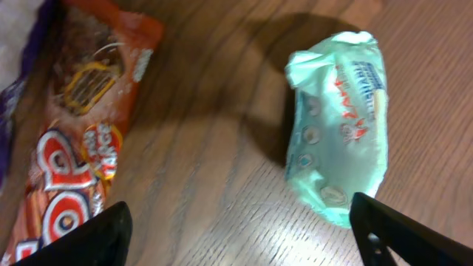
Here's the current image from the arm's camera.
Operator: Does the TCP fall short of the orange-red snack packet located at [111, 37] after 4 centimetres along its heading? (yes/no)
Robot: Yes
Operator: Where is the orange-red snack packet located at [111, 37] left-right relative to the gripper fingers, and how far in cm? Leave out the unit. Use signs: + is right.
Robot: -6.5
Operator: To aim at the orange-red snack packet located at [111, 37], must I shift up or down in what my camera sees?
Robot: up
